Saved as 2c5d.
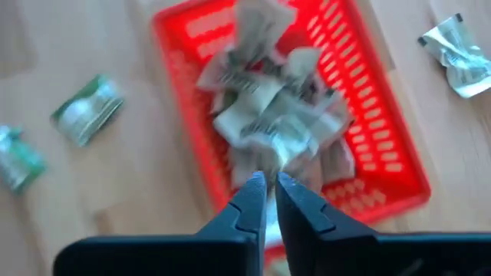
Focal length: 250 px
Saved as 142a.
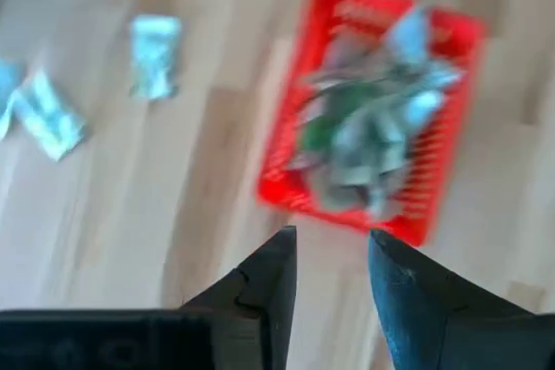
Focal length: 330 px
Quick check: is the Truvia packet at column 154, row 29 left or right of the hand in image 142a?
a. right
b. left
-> b.
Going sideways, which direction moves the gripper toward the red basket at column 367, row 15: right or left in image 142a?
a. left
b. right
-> b.
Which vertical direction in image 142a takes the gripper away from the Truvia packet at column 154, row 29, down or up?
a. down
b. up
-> a.
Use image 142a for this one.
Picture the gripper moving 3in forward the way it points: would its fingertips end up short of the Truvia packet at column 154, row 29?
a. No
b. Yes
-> b.
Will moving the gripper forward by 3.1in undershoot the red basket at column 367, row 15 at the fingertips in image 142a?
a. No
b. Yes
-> b.
